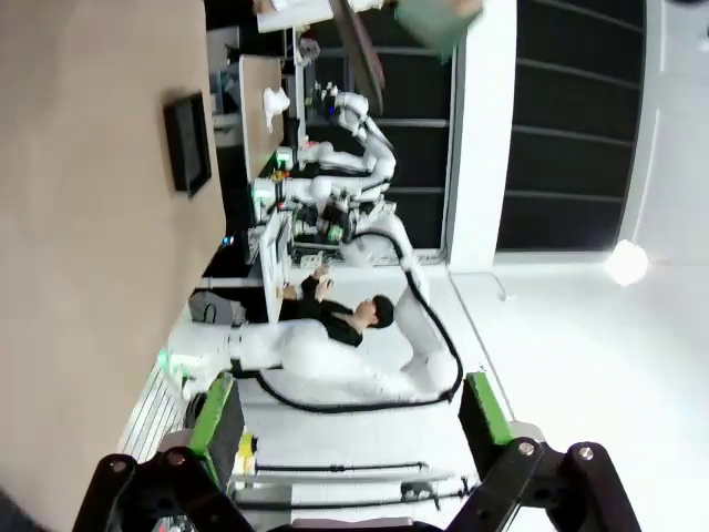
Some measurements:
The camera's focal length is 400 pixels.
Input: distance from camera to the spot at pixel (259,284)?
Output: 213 centimetres
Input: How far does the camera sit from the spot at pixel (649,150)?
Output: 436 centimetres
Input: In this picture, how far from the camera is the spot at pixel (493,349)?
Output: 401 centimetres
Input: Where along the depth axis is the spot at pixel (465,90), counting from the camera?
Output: 419 centimetres
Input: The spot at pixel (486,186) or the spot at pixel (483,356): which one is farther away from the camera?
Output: The spot at pixel (486,186)
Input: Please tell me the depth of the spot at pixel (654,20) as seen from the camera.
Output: 354 centimetres
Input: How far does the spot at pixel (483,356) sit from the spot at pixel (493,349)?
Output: 17 centimetres
